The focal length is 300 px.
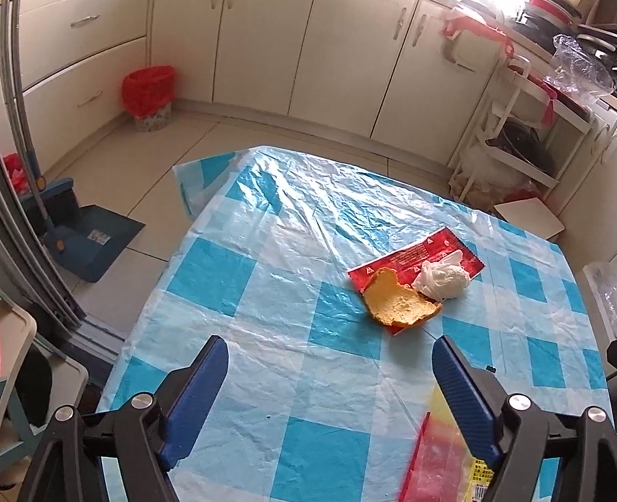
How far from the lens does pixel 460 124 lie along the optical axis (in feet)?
3.47

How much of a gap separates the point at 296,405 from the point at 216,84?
135.7cm

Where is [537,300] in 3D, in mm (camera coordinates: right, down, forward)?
(270, 57, 281)

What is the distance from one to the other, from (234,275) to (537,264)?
1.236 ft

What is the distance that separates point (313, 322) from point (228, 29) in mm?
1258

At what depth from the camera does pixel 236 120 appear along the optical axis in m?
1.29

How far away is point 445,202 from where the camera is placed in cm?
36.1

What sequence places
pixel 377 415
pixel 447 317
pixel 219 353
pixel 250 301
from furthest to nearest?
pixel 447 317 → pixel 250 301 → pixel 377 415 → pixel 219 353

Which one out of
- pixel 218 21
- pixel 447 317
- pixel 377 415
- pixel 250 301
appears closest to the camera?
pixel 377 415

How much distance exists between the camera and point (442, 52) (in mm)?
872

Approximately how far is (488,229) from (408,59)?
0.92 m

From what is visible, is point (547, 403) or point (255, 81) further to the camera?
point (255, 81)

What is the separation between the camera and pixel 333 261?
0.26 meters

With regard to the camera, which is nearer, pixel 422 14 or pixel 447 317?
pixel 447 317

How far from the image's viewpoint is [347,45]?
3.127 feet

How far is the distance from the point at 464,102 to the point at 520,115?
0.24 m

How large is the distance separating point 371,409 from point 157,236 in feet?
2.57

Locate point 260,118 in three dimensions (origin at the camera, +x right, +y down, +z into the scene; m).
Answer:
(-0.221, -0.594, 1.266)

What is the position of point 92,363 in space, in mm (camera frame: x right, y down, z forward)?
(-485, 243, 511)

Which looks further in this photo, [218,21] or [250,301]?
[218,21]

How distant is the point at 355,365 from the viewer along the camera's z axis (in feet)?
0.67

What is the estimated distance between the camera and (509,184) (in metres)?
0.94

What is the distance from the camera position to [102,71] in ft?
2.73
